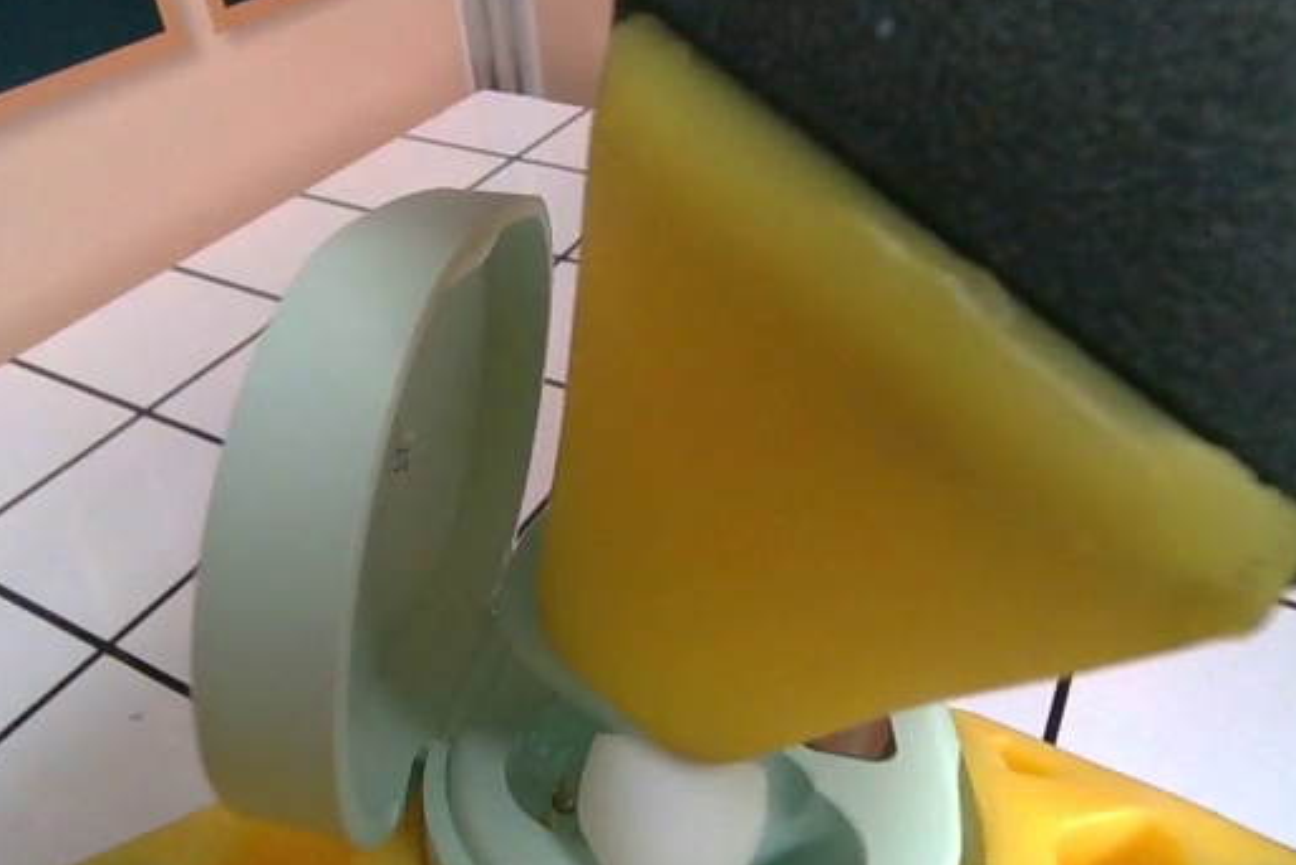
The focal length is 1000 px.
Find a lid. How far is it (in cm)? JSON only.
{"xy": [311, 520], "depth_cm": 4.9}
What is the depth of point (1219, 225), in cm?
3.4
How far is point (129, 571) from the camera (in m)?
0.376
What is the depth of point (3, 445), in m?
0.438
